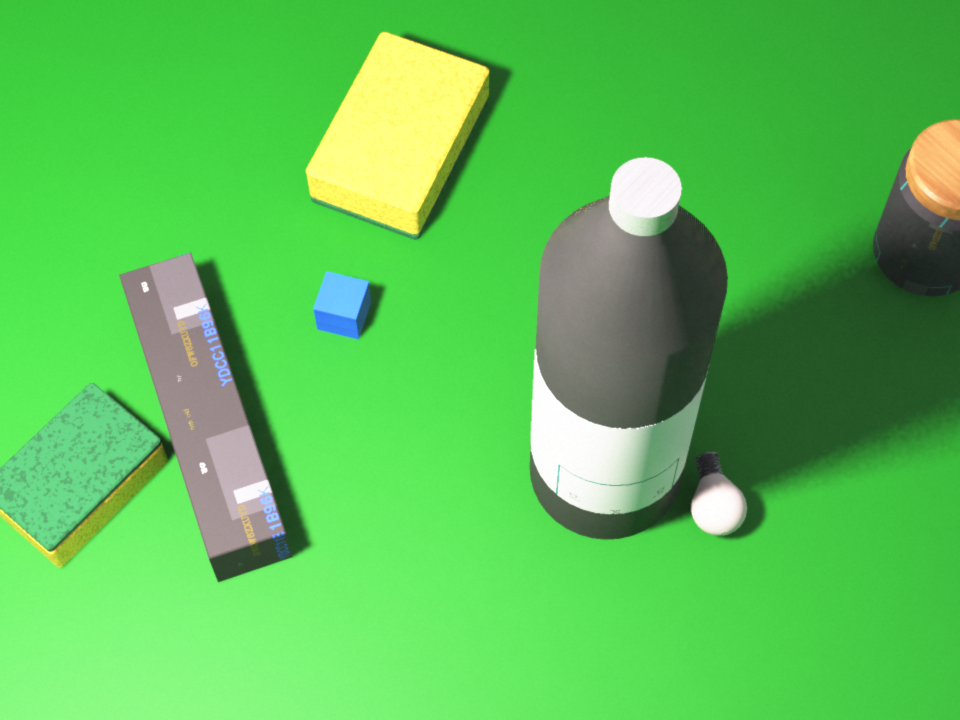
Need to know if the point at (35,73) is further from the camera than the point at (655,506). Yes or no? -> Yes
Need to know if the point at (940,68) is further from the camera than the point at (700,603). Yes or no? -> Yes
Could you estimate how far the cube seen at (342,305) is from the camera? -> 109.2 cm
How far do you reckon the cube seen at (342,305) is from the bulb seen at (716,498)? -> 24.7 cm
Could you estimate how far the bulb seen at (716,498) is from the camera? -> 103.3 cm
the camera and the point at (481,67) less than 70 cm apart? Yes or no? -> No
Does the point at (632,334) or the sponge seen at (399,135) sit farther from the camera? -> The sponge seen at (399,135)
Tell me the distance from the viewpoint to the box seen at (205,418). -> 104.5 cm
